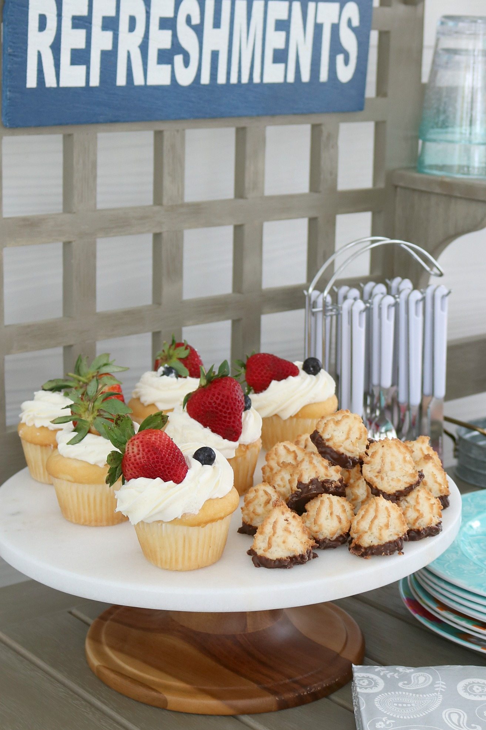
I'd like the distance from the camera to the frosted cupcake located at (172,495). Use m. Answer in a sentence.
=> I'd say 0.851 m.
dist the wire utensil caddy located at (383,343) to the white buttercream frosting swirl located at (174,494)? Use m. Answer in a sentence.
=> I get 0.414 m.
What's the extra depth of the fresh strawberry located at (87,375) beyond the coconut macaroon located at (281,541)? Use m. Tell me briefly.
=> Estimated 0.145 m.
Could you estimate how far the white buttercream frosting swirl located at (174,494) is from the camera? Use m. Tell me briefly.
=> 0.851 m.
